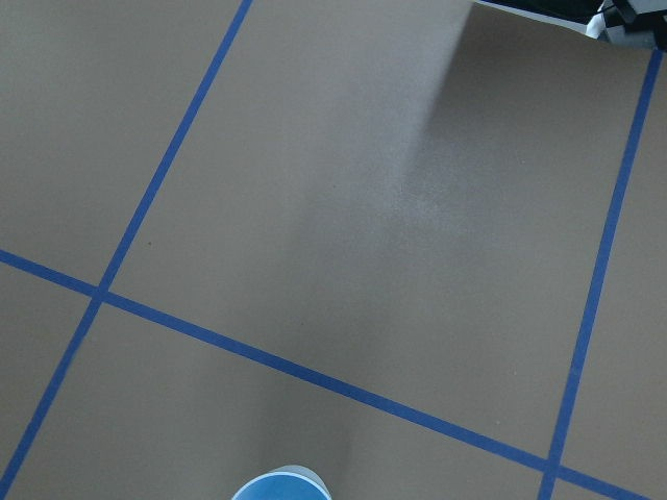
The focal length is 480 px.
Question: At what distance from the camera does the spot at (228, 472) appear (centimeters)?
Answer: 38.2

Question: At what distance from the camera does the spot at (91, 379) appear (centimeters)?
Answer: 40.1

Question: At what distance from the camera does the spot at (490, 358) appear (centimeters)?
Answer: 40.2

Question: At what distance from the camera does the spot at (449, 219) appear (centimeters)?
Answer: 43.2

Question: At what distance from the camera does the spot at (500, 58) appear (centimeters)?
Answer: 47.1

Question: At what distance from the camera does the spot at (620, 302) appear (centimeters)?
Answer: 41.2

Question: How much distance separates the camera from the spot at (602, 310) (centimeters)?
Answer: 41.1

